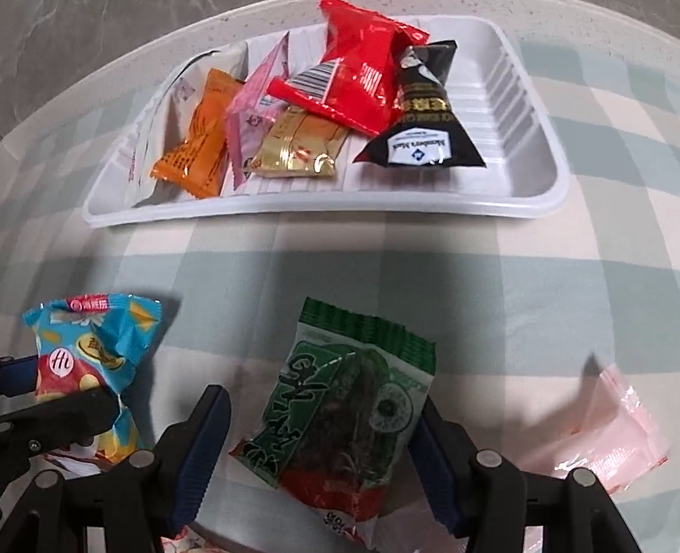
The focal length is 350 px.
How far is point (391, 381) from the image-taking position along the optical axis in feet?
0.312

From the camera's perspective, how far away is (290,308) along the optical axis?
0.151m

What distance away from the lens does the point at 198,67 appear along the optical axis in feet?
0.712

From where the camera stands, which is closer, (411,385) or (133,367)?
(411,385)

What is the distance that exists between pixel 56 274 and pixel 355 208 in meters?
0.234

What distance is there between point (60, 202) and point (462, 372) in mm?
357

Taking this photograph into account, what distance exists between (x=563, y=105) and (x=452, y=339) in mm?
186

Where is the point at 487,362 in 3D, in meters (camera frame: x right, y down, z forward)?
(0.058, 0.032, 0.124)

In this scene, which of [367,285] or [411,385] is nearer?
[411,385]

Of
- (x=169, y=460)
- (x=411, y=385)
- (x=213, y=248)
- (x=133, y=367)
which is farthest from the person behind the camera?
(x=213, y=248)

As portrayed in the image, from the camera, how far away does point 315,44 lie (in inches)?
9.35

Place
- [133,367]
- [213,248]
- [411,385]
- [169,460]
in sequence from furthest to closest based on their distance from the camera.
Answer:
[213,248] > [133,367] > [411,385] > [169,460]

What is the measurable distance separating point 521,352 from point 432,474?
0.068m

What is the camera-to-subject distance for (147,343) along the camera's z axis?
14.5 cm

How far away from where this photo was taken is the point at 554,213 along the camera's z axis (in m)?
0.147

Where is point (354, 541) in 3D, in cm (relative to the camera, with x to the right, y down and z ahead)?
(0.7, 9.5, 10.0)

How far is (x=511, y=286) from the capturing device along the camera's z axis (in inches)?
5.35

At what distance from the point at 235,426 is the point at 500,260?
13.4 centimetres

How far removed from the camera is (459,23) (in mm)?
204

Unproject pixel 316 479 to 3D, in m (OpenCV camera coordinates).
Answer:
(-0.006, 0.063, 0.096)

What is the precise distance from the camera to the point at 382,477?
9.4cm

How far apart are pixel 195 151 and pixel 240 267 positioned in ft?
0.253

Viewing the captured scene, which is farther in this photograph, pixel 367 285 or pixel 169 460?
pixel 367 285
